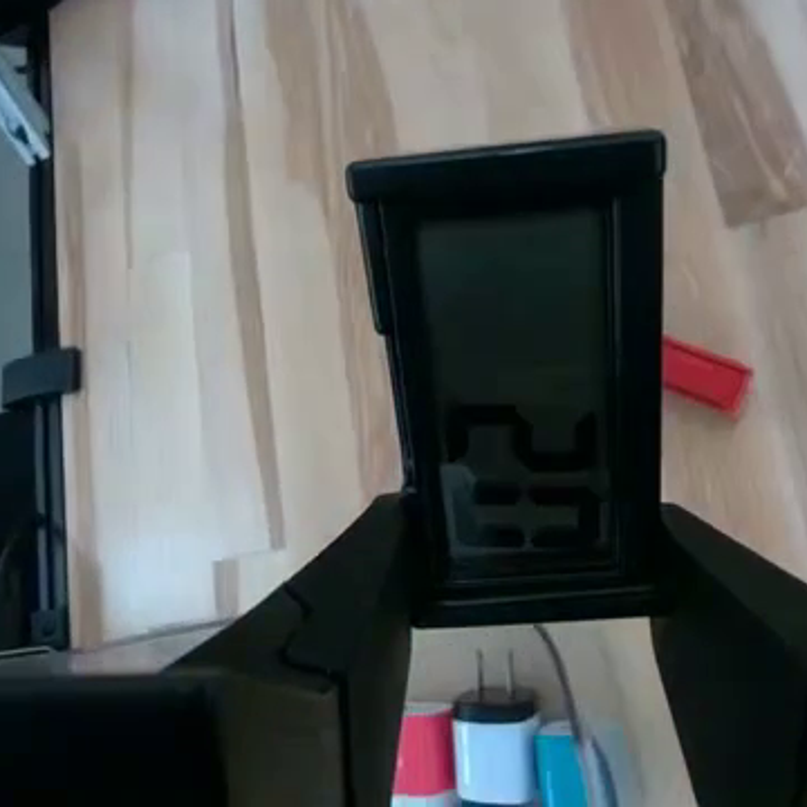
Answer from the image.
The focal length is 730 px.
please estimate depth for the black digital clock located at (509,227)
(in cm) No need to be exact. 9
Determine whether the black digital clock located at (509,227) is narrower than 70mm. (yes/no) yes
